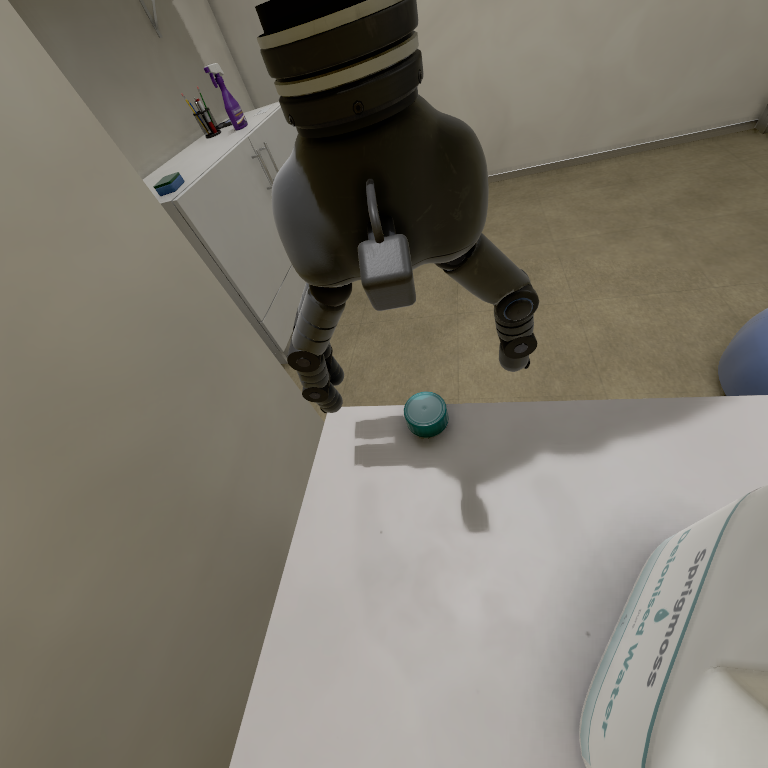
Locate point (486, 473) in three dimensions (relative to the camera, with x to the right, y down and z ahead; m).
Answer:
(0.099, 0.086, 0.309)

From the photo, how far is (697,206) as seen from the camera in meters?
1.60

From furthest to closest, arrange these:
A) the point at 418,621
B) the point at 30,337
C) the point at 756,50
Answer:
the point at 756,50, the point at 30,337, the point at 418,621

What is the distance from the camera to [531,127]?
2027mm

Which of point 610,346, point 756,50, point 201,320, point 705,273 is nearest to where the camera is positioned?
point 201,320

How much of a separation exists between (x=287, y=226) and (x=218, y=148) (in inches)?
65.07

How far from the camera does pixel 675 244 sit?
1478mm

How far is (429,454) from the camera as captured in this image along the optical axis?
1.101 ft

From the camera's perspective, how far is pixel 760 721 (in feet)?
0.33

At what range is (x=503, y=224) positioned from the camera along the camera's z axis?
192.9 cm

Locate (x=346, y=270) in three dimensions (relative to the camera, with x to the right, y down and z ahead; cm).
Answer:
(-1.9, -5.9, 16.7)

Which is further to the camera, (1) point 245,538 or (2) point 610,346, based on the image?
(2) point 610,346

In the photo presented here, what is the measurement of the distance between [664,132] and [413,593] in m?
2.94

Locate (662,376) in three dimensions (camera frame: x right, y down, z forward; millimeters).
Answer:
(961, -26, 1110)

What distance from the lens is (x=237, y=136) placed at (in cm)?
142.4

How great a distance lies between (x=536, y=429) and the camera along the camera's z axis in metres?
0.32

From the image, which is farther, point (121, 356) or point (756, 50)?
point (756, 50)

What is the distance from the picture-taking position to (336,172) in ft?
0.44

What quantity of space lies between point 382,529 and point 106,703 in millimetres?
444

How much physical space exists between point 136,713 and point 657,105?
317.2 centimetres

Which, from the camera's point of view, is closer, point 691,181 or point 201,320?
point 201,320

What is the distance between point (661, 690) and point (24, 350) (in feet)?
1.84

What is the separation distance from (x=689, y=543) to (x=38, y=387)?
1.909 ft
